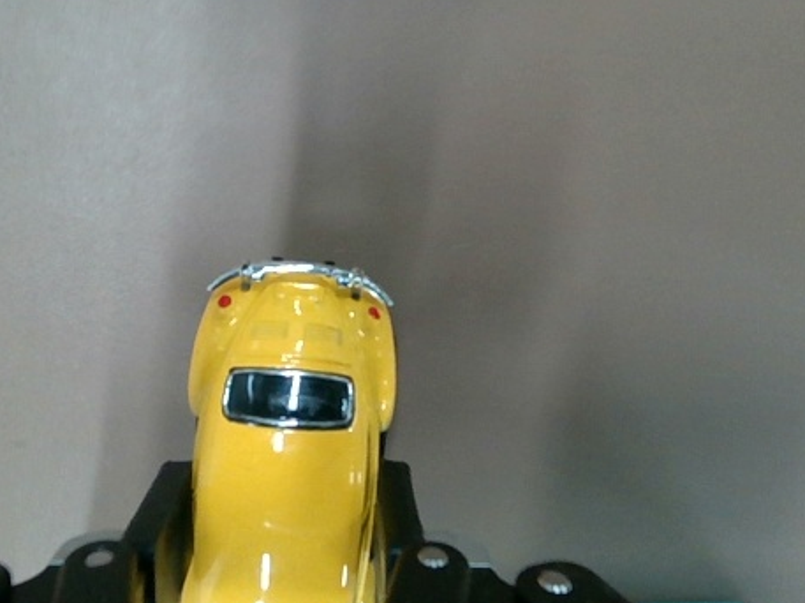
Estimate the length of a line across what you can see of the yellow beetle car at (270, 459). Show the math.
Actual size ≈ 4.0 cm
Endpoints: (194, 456), (377, 464)
Apparent size = √((377 - 194)² + (464 - 456)²) = 183 px
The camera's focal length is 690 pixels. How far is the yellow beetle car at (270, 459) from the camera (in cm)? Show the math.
Depth = focal length × actual size / apparent size = 690 × 4.0 / 183 = 15.1 cm
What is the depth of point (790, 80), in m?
0.252
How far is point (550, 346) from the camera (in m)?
0.262
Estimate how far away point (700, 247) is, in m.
0.261
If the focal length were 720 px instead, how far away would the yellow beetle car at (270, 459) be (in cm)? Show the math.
Depth = focal length × actual size / apparent size = 720 × 4.0 / 183 = 15.7 cm
